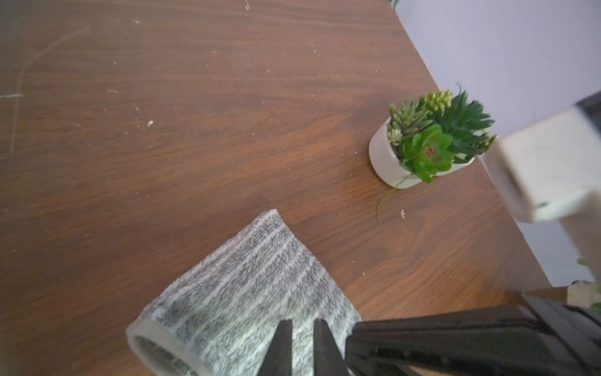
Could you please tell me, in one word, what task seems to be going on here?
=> Folding
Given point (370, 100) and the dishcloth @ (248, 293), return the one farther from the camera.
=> point (370, 100)
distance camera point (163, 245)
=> 0.165 m
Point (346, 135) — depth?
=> 0.289 m
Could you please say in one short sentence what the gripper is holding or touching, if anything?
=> It doesn't seem to be holding anything, though its fingertips are over or near the grey striped fabric and may be touching it.
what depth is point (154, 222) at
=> 0.169 m
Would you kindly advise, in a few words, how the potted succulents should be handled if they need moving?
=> Grip the pot, keep it upright
